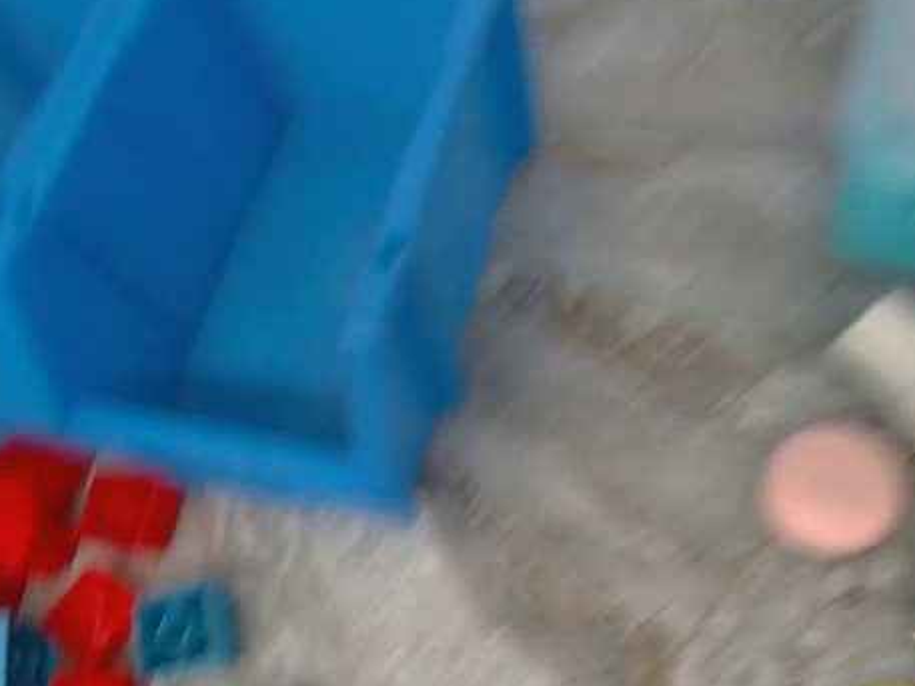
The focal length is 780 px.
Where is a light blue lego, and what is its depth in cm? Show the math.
Pixel: (187, 629)
Opposite edges: (134, 636), (237, 620)
Size in pixels = sqrt((237 - 134)^2 + (636 - 620)^2) = 104 px
Physical size ≈ 3.9 cm
Depth = focal length * physical size / size in pixels = 780 * 3.9 / 104 = 29.2 cm
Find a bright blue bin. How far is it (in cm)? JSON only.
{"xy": [221, 253], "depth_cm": 38.2}
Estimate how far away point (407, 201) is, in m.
0.25
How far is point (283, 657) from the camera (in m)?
0.31
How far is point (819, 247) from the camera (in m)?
0.34
